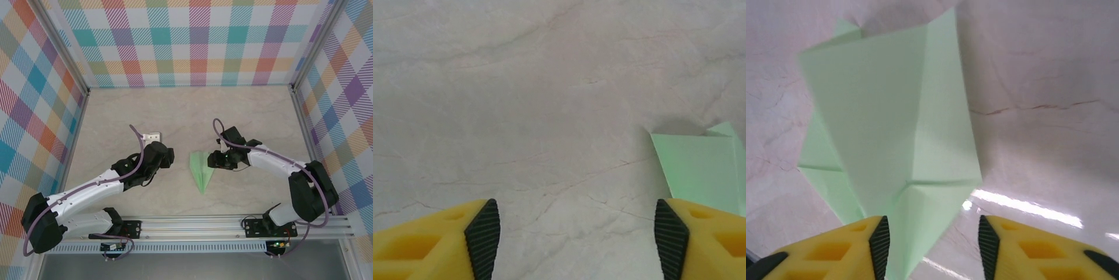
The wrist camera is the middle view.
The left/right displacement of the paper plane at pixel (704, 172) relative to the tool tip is 0.12 metres right.
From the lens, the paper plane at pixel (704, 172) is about 0.28 metres away.
